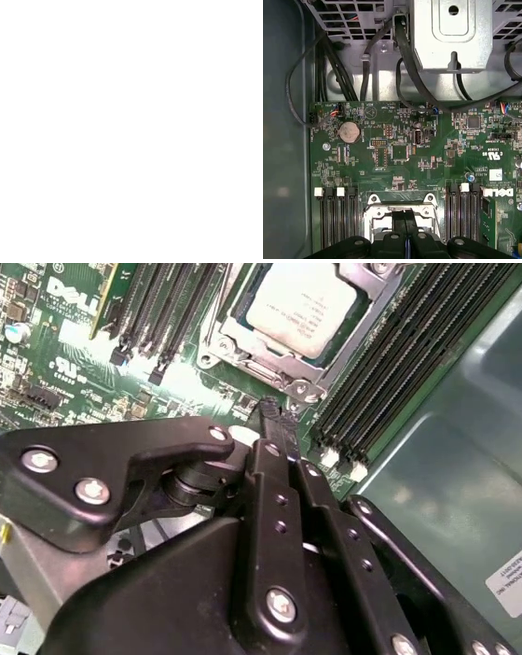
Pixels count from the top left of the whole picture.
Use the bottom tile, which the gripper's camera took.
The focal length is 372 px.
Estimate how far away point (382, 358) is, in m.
0.20
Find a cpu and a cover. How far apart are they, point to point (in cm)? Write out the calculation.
Cpu: pixel (302, 299), depth ~ 17.6 cm
Cover: pixel (368, 317), depth ~ 18.5 cm
Difference in the image plane ~ 3.5 cm
Depth difference = 18.5 - 17.6 = 0.9 cm
Distance = sqrt(difference in the image plane**2 + depth difference**2) = sqrt(3.5**2 + 0.9**2) = 3.6 cm
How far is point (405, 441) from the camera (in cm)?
21.4
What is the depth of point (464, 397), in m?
0.18
